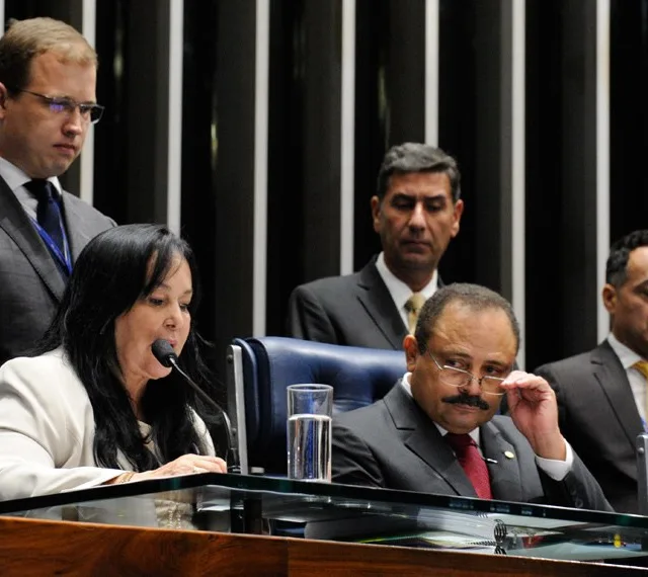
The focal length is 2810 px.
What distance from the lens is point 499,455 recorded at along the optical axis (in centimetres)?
565

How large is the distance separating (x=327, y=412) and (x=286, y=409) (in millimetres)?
1324

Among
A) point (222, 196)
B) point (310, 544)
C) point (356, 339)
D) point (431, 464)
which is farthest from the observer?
point (222, 196)

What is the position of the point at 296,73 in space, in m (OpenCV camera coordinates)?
(-0.09, -0.68, 8.91)

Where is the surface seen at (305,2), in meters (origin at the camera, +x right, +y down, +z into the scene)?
(-0.06, -0.91, 8.91)

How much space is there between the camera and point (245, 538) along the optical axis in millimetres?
3094

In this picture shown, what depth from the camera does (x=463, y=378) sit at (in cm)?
543

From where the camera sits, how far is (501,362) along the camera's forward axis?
215 inches

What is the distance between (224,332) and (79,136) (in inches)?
110

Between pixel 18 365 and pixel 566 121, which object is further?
pixel 566 121

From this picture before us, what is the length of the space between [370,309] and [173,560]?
419 cm

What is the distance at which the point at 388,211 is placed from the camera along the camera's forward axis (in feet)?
24.7

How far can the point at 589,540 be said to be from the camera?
349cm

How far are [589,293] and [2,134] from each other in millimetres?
3751

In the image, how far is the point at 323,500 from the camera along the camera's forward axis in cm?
310

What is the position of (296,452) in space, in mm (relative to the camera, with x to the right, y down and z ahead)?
(-40, 239, 4082)

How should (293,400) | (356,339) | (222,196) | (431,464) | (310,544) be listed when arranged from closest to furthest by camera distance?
(310,544) → (293,400) → (431,464) → (356,339) → (222,196)

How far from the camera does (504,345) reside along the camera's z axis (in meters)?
5.51

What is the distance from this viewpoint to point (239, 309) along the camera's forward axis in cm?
866

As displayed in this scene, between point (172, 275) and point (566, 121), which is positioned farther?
point (566, 121)

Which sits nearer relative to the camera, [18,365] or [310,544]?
[310,544]

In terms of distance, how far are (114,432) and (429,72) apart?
463 centimetres

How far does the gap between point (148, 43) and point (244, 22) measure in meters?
0.41
